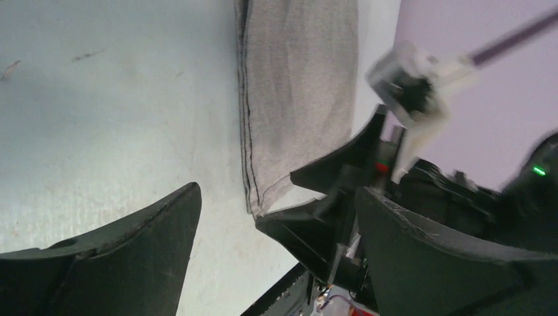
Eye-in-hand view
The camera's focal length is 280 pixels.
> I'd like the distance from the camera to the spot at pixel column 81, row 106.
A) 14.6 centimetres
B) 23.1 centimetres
A) 14.6 centimetres
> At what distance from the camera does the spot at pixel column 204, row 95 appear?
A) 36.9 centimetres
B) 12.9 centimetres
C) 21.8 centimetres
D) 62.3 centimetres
C) 21.8 centimetres
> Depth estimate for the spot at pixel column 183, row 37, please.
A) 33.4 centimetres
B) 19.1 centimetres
B) 19.1 centimetres
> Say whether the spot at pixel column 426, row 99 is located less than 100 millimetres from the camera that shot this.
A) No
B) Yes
A) No
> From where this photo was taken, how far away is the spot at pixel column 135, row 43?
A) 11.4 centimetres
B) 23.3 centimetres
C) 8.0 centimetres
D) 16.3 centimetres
D) 16.3 centimetres
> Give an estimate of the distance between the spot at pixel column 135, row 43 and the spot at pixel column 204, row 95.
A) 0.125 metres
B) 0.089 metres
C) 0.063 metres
C) 0.063 metres
